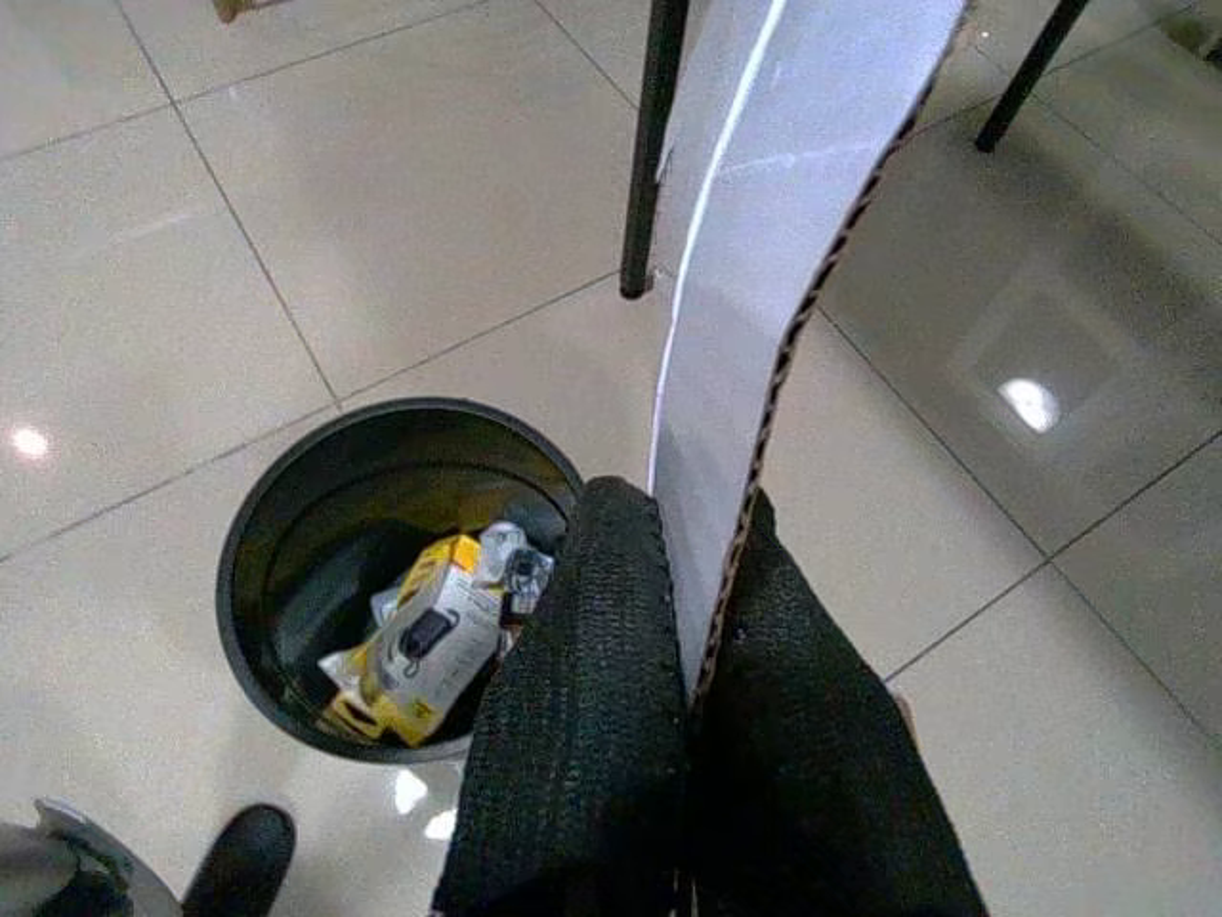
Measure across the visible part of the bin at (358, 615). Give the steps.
Actual size ≈ 23.6 cm
Edges: (302, 739), (457, 400)
Apparent size = √((457 − 302)² + (739 − 400)²) = 373 px
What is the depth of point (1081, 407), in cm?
88.0
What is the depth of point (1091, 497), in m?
0.832
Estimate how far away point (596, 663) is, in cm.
6.0
